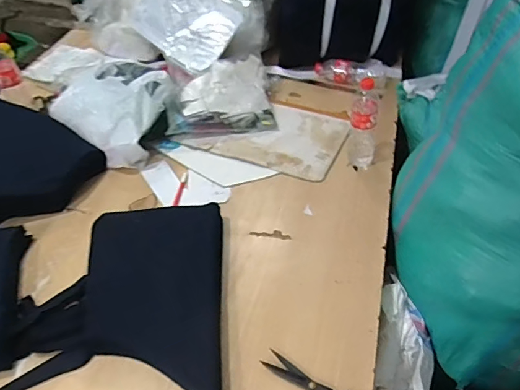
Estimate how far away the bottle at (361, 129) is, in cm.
102.5
